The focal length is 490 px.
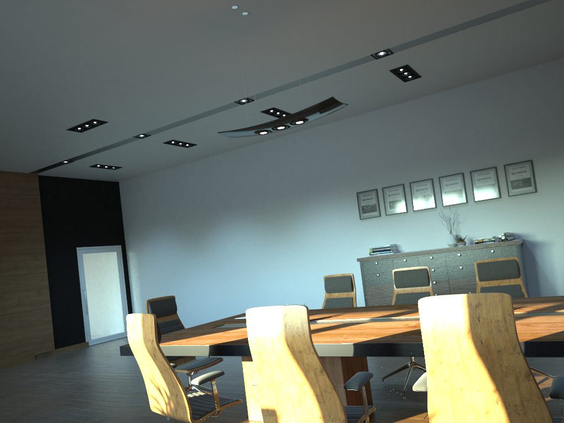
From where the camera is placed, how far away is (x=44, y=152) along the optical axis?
8541mm

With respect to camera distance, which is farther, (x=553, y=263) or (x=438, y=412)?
(x=553, y=263)

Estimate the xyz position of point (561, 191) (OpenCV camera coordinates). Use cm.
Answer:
(398, -61, 695)

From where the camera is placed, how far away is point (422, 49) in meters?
6.00

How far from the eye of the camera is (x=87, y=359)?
8.79 m

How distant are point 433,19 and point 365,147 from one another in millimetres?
3378

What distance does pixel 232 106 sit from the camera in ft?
23.9

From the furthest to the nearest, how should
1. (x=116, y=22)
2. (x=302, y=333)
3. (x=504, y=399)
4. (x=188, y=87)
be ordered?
(x=188, y=87), (x=116, y=22), (x=302, y=333), (x=504, y=399)

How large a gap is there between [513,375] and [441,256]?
17.2 feet

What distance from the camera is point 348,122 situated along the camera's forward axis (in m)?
8.67

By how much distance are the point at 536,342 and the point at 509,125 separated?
5.67m

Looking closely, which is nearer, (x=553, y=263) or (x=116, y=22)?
(x=116, y=22)

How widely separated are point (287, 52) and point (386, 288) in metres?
3.87

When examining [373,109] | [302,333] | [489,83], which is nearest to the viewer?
[302,333]

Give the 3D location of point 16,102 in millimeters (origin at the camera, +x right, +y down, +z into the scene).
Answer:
(-3314, -1648, 6097)

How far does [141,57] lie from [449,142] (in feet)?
16.0

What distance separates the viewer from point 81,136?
7.87 m

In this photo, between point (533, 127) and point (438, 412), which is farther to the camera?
point (533, 127)

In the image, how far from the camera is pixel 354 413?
2826 millimetres

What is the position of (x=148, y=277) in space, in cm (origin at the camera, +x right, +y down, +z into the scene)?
(-311, 103, 1142)

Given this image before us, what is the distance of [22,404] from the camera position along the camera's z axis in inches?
233

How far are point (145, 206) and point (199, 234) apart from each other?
1.79m

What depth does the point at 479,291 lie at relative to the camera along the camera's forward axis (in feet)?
15.6
